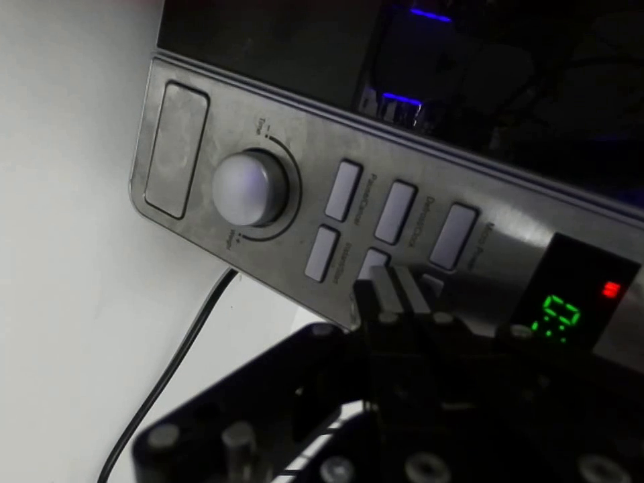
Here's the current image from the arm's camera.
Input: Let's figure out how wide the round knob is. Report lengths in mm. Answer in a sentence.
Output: To fit around the round knob, the fingers should spread 32 mm.
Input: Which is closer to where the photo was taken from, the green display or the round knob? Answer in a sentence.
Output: When the green display and the round knob are compared by distance to the camera, the closer is the green display.
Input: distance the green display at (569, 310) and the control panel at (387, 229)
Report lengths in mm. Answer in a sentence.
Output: Going straight from the green display to the control panel covers 63 mm.
